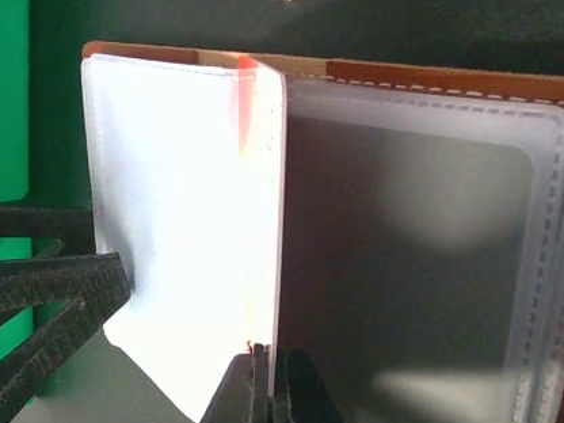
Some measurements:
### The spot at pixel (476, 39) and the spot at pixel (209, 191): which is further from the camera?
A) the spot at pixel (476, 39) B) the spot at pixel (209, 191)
B

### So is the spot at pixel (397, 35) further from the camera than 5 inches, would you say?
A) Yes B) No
B

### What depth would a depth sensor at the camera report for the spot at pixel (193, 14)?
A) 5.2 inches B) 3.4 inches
A

